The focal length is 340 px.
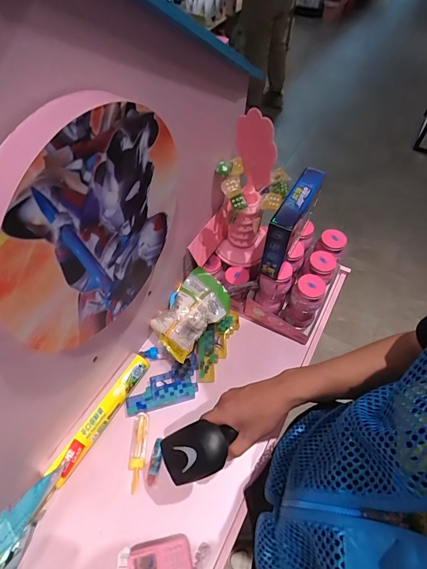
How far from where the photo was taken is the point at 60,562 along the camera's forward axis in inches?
21.17

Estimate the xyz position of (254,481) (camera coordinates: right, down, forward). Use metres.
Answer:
(0.073, 0.347, 0.603)

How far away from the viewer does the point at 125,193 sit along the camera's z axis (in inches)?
15.50

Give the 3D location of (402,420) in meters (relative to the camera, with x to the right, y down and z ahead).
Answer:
(0.151, 0.109, 0.273)

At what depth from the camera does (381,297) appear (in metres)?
1.835

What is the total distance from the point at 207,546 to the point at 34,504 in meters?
0.277

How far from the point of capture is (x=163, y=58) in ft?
1.324

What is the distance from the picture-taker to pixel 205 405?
68.8 centimetres

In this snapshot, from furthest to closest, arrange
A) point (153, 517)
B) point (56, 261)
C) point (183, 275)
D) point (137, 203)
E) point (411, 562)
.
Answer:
point (183, 275) > point (153, 517) > point (137, 203) > point (56, 261) > point (411, 562)

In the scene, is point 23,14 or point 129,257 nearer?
point 23,14

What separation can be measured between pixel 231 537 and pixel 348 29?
254.4 cm

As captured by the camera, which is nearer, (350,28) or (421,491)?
(421,491)

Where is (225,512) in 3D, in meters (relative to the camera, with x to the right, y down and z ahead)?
(0.020, 0.391, 0.586)

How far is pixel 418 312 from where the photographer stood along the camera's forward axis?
6.063 feet

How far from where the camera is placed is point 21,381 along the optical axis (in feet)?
1.434

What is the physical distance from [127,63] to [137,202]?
15.0 centimetres

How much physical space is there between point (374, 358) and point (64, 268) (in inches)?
16.24

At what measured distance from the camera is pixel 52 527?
1.839ft

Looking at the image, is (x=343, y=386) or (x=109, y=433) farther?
(x=109, y=433)

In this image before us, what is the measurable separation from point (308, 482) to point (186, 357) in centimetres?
38.1

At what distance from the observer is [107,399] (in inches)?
24.96

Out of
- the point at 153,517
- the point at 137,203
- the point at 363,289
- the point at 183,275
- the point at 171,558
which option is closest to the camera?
the point at 137,203

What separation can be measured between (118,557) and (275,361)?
17.76 inches
